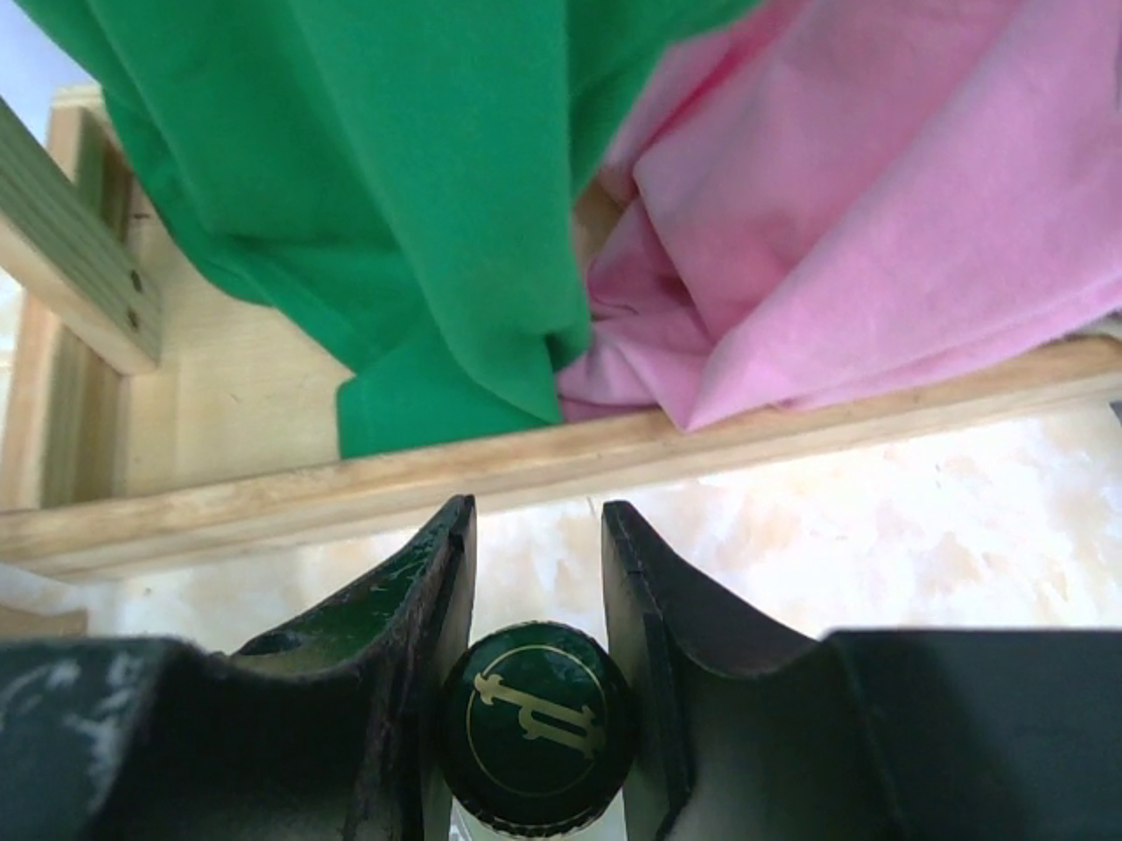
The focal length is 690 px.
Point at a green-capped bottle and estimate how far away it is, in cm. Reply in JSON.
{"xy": [535, 736], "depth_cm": 9.0}
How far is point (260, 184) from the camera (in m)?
0.275
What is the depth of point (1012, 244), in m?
0.155
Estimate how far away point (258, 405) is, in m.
0.316
